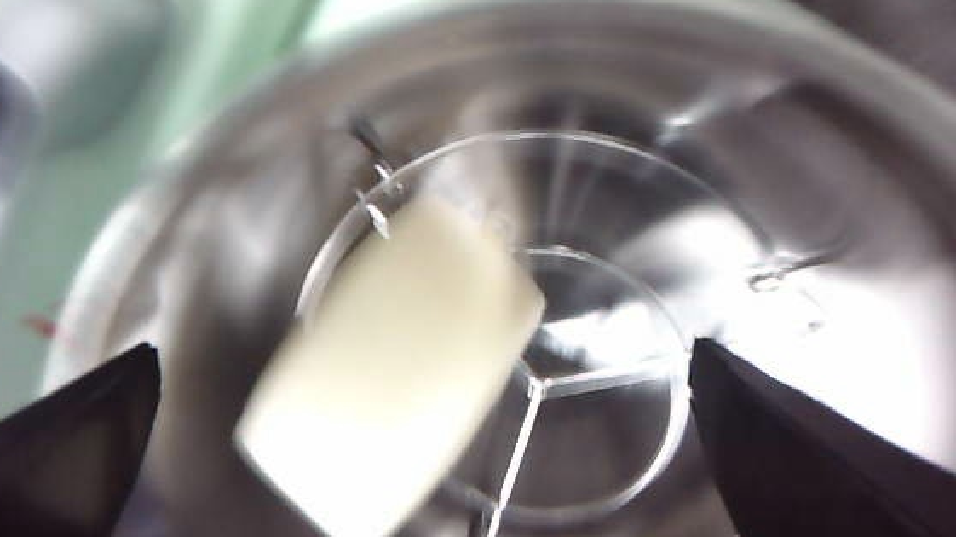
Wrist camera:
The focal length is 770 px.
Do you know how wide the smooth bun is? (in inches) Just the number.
1.4
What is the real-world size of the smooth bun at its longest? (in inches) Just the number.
2.4
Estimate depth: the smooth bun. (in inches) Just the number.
5.2
